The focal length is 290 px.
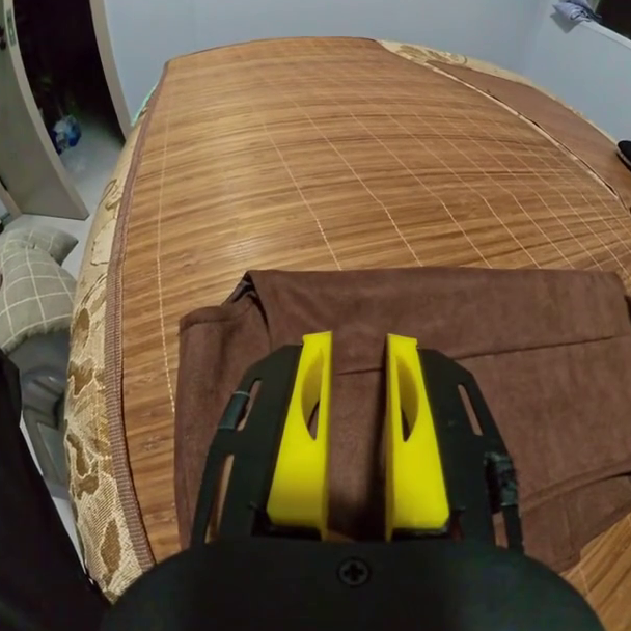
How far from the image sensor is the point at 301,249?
260 mm

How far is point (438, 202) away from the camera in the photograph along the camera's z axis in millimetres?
309

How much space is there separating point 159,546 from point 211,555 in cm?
14.8

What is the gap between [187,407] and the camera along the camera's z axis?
16.3 centimetres

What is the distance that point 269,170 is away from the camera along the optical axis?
331mm

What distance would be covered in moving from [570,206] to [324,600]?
55.7 cm

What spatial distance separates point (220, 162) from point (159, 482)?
0.353m

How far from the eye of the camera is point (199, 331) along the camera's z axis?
0.620 feet

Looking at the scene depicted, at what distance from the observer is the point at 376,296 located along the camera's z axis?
0.214 metres

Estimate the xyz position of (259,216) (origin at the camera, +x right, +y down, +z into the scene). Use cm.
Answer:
(-5.6, -9.8, 28.3)

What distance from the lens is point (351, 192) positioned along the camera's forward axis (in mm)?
310

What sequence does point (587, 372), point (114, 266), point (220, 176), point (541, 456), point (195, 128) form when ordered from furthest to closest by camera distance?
point (195, 128) > point (220, 176) > point (114, 266) > point (587, 372) > point (541, 456)

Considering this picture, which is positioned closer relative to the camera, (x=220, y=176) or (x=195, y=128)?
(x=220, y=176)

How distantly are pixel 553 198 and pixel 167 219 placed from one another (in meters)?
0.533

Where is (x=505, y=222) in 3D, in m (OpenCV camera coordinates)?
(0.227, -0.119, 0.302)

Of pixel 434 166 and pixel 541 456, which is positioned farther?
pixel 434 166

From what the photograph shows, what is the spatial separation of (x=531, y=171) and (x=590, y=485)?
19.06 inches

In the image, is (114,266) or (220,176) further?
(220,176)

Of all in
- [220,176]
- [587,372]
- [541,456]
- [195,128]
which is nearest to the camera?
[541,456]

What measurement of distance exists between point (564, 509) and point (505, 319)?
154 millimetres

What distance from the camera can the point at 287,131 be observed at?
1.295 ft

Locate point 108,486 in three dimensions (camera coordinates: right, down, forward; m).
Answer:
(-0.147, 0.110, 0.152)

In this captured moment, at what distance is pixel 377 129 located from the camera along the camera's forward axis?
0.412 m
